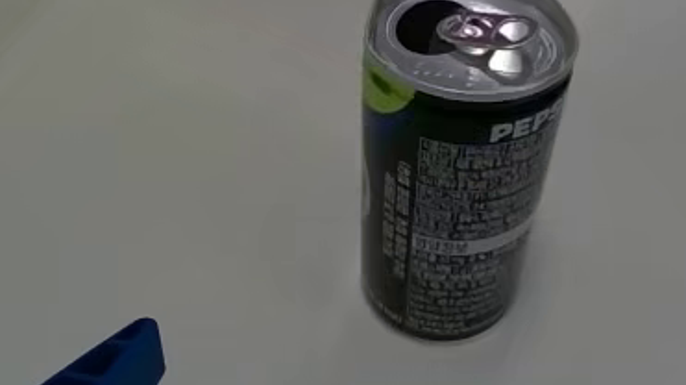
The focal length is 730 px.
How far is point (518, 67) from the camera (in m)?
0.167
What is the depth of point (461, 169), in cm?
17.4
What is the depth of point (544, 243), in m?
0.261
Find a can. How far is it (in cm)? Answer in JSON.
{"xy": [463, 102], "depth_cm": 16.1}
